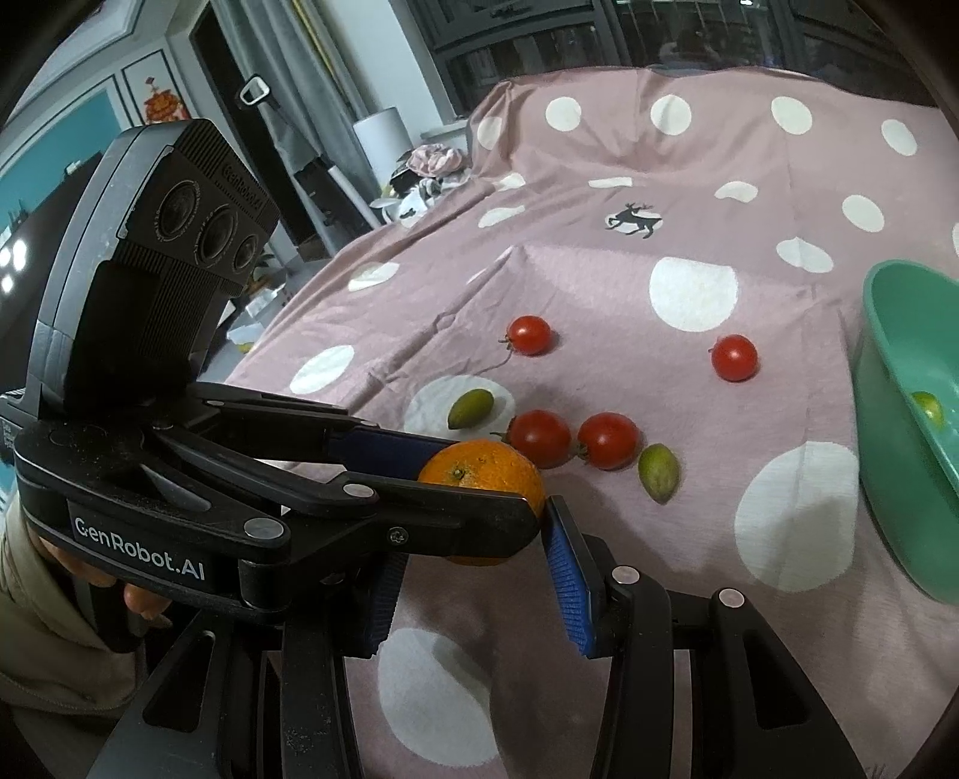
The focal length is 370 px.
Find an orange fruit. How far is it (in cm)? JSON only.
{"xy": [480, 464], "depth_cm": 10.9}
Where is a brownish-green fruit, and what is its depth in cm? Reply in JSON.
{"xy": [657, 464], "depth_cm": 15.3}
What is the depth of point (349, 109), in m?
1.017
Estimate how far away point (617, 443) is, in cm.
16.3
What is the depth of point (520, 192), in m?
0.492
